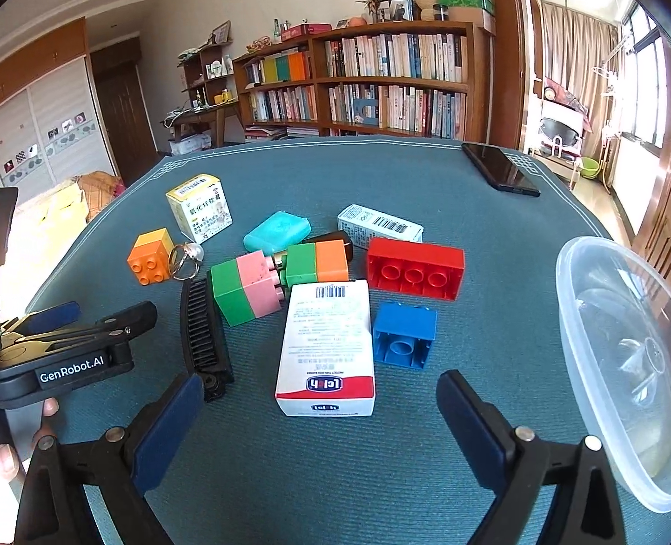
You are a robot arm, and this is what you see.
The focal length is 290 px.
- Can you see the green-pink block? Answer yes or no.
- yes
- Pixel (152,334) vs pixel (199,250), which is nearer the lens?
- pixel (152,334)
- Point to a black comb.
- (204,332)
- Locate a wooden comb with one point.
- no wooden comb in this image
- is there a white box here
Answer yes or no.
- yes
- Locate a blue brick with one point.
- (404,341)
